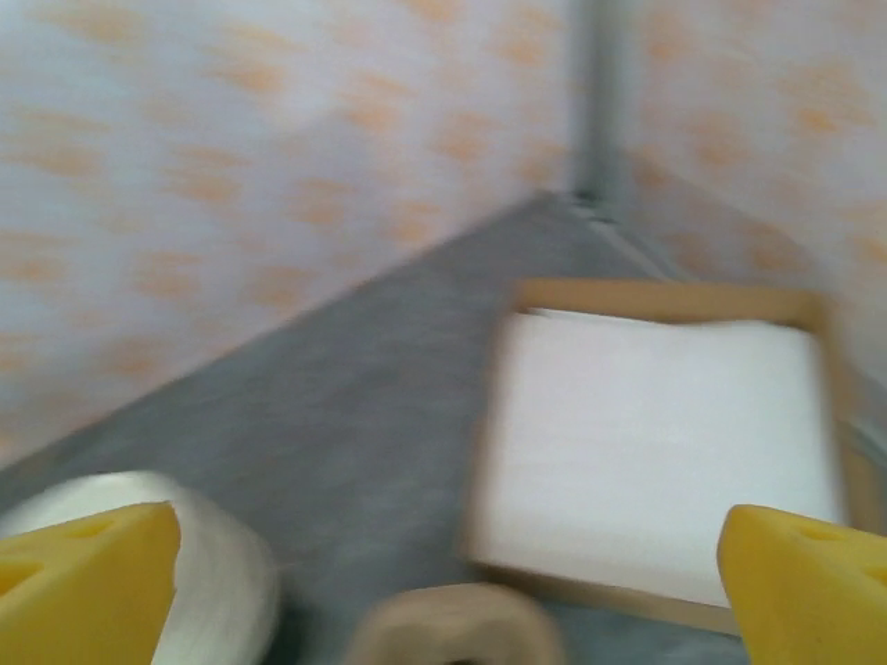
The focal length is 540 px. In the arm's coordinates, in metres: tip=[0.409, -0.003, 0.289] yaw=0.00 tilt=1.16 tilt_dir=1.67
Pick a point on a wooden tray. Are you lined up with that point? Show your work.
Wooden tray: pixel (665, 457)
Spot straight below the gripper: below the image
Gap right in the image ≈ 0.086 m
Gap up in the image ≈ 0.123 m
Image right, in the arm's axes = (cos(yaw), sin(yaw)) = (cos(0.00), sin(0.00)) = (1.000, 0.000)
Image up, in the arm's axes = (-sin(yaw), cos(yaw)) = (0.000, 1.000)
Move = gap right × image right + gap up × image up = 0.086 × (1.000, 0.000) + 0.123 × (0.000, 1.000) = (0.086, 0.123) m
Target = tip + move = (0.409, -0.003) + (0.086, 0.123) = (0.495, 0.120) m
Length of the move = √(0.086² + 0.123²) = 0.150 m
Lined up (within 0.02 m)? 0.150 ≥ 0.02, so no
